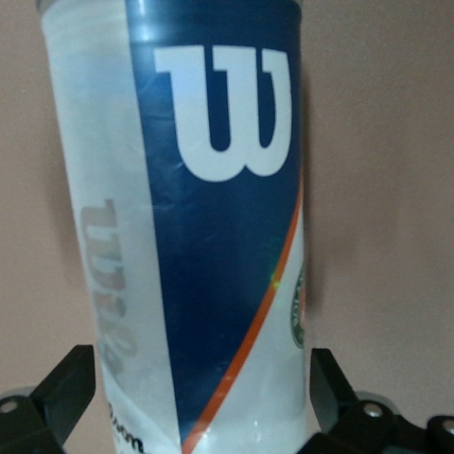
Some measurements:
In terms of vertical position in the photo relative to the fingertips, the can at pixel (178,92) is further up.
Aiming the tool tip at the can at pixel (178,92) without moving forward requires 0.1 centimeters left and 10.1 centimeters up.
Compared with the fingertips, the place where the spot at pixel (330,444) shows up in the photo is lower.
